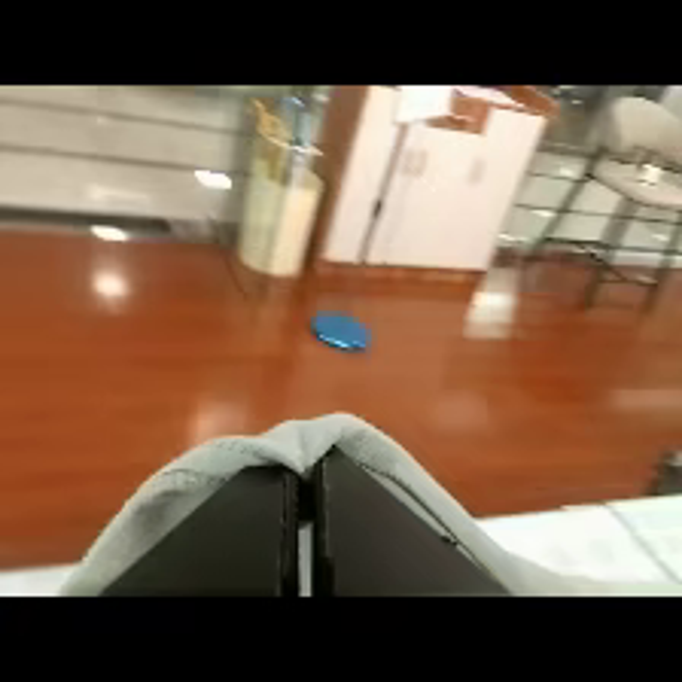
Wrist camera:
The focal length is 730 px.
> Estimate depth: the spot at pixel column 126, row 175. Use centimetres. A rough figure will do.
209 cm
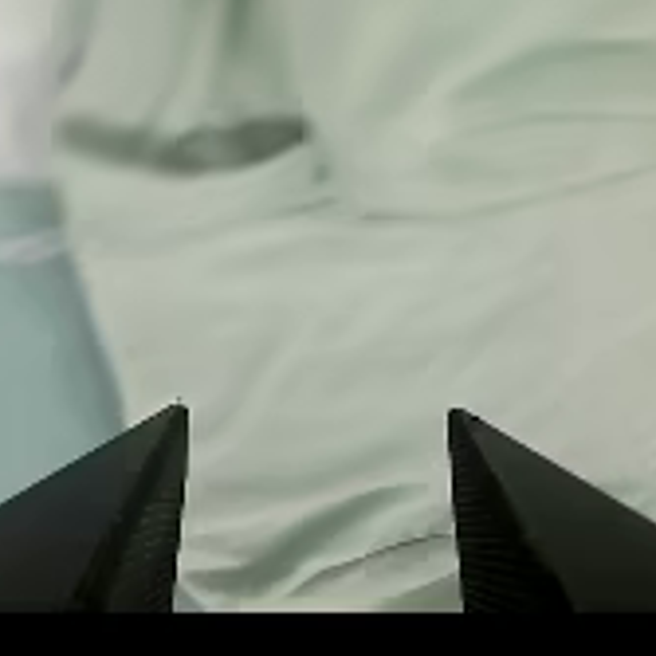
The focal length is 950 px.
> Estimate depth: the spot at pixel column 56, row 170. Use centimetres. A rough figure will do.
22 cm
